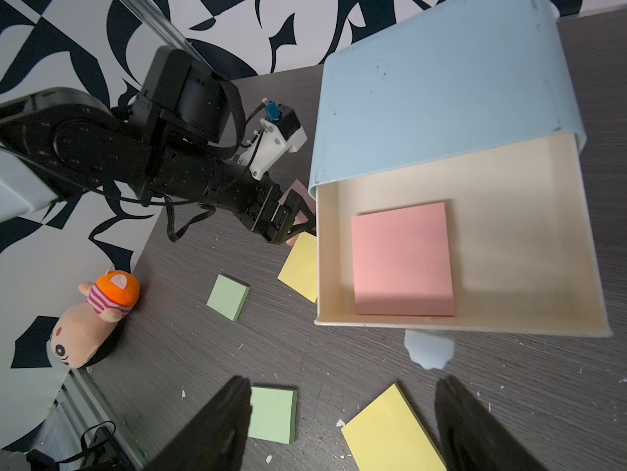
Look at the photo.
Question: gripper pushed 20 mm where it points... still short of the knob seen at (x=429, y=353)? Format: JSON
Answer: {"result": true}

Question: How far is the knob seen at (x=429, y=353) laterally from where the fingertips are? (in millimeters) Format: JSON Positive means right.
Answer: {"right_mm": 49}

